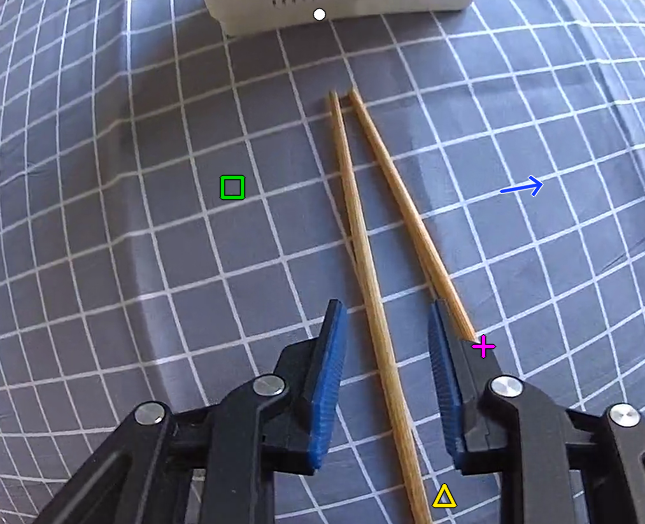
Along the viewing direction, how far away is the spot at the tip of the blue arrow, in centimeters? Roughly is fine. 15 centimeters
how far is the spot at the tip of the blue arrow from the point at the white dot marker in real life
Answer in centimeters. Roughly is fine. 13 centimeters
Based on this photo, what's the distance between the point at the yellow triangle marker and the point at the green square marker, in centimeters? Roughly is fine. 16 centimeters
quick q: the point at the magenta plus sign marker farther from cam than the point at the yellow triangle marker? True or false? false
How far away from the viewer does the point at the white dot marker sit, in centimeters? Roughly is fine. 16 centimeters
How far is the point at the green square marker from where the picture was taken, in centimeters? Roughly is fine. 16 centimeters
